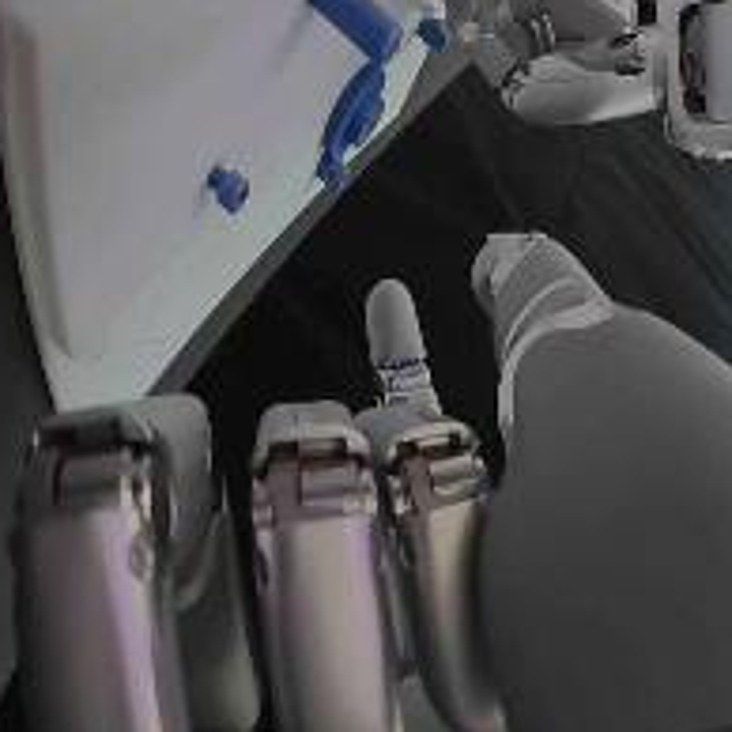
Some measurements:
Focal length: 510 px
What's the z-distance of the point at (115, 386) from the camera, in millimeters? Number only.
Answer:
254
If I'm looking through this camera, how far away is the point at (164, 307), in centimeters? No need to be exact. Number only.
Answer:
26
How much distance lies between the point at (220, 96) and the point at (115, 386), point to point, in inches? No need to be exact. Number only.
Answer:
5
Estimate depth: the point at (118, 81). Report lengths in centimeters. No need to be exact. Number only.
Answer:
13
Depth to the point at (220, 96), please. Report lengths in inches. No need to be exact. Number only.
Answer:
7
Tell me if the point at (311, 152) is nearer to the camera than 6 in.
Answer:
no
